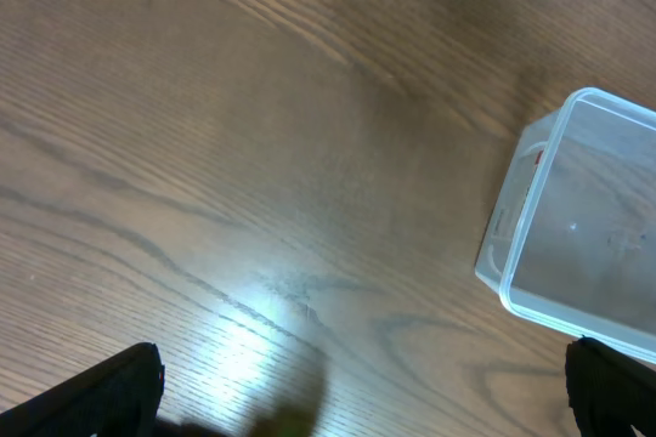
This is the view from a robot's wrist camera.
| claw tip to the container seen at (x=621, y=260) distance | 0.410 m |
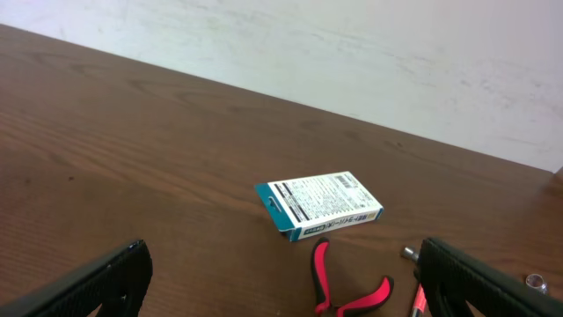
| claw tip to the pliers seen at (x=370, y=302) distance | 0.209 m |
